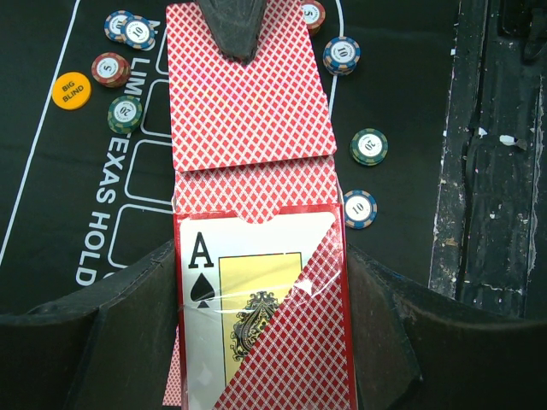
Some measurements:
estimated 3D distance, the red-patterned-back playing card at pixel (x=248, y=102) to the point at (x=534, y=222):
378 mm
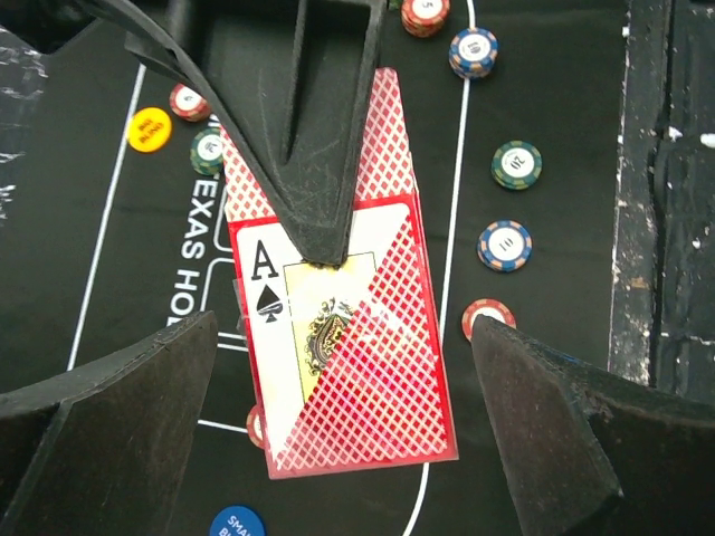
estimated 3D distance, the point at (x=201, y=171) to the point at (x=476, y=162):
262 mm
